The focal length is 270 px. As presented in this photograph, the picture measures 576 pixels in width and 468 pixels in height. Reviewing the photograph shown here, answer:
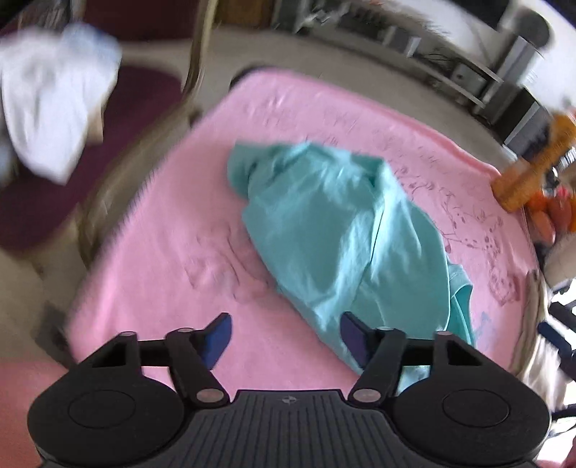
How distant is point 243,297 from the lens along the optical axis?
0.773 ft

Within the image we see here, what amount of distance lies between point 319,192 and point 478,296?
0.27 meters

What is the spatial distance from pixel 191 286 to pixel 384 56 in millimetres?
2392

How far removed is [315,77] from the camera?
4.250 feet

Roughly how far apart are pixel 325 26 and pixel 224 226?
7.421ft

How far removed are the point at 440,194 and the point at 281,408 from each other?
0.44 metres

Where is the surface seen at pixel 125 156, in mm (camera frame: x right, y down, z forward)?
(-192, -114, 258)

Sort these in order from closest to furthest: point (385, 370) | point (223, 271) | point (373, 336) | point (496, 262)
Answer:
point (385, 370) < point (373, 336) < point (223, 271) < point (496, 262)

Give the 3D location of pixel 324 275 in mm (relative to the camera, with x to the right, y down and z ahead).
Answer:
(33, 20, 250)

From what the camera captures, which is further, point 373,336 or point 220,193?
point 220,193

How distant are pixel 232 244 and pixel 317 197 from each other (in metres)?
0.10

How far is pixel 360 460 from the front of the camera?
3.9 cm

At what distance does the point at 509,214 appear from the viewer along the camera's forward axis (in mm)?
437

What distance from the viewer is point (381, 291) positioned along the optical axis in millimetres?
264

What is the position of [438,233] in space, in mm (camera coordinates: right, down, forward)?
(179, -25, 287)

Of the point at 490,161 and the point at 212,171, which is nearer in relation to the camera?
the point at 212,171

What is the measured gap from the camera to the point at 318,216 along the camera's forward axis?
0.882ft

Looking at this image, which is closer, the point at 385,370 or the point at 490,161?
the point at 385,370

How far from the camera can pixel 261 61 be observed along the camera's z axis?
1.27 metres

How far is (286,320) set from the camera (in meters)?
0.23

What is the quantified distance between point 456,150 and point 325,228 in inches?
16.89

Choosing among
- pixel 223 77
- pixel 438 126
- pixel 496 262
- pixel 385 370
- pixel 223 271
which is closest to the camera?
pixel 385 370

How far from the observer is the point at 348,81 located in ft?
4.50
